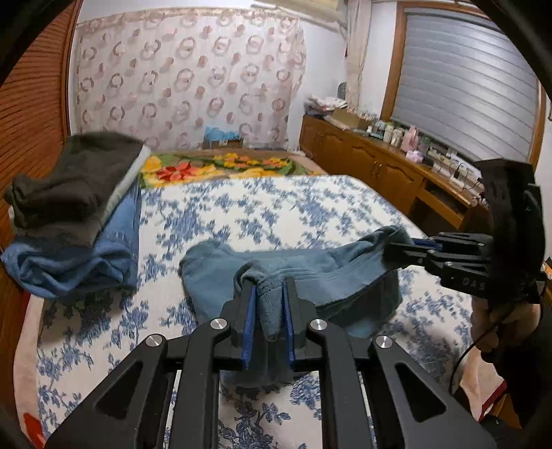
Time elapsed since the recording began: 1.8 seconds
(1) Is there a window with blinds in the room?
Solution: Yes, there is.
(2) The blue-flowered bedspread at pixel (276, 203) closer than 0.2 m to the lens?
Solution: no
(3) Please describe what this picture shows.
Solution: The picture shows a bedroom in which black gripper jaws with blue strips extend over a bed with a floral cover, where a blue-grey garment lies, with folded fabrics stacked at the left and a wooden cabinet holding various items along the wall.
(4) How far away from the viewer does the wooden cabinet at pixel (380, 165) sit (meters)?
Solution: 1.40 m
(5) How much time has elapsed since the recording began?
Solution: 1.8 seconds.
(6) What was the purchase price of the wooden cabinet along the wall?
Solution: The photo cannot show its price.
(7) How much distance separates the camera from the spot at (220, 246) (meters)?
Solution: 0.25 m
